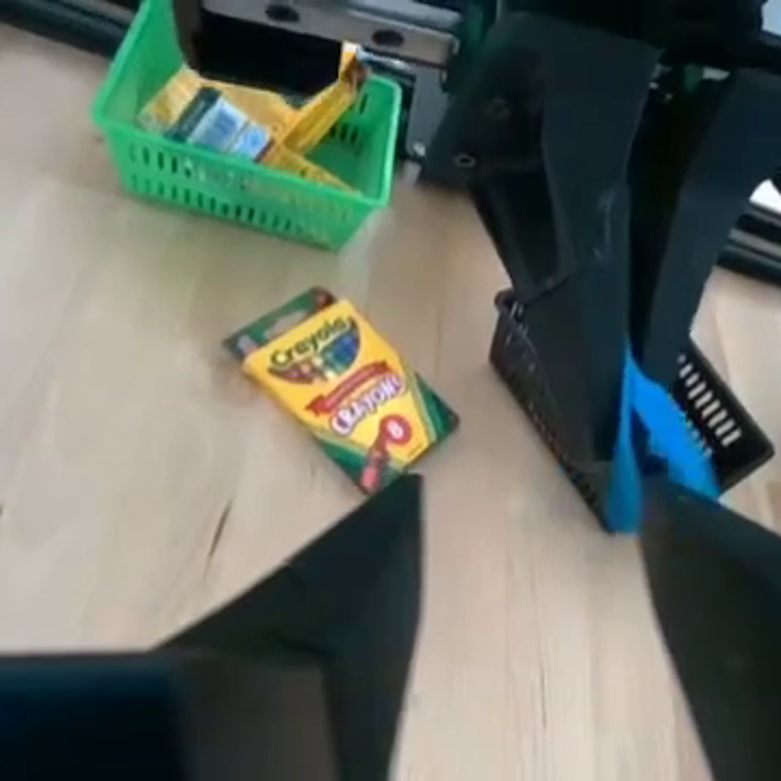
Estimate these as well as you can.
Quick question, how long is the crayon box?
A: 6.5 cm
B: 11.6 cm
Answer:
B
